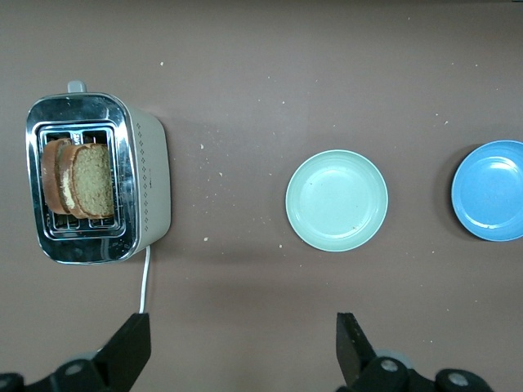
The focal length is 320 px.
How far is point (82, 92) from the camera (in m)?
0.45
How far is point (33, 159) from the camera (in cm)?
45.0
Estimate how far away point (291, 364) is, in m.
0.66
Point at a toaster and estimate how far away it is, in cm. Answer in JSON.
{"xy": [151, 184], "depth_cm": 51.7}
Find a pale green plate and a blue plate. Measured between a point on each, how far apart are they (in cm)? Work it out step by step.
Pale green plate: pixel (337, 199), depth ~ 62.8 cm
Blue plate: pixel (490, 190), depth ~ 62.6 cm
Gap across the image ~ 30.8 cm
Depth gap = 62.8 - 62.6 = 0.2 cm
Straight-line distance = sqrt(gap across the image**2 + depth gap**2) = sqrt(30.8**2 + 0.2**2) = 30.8 cm
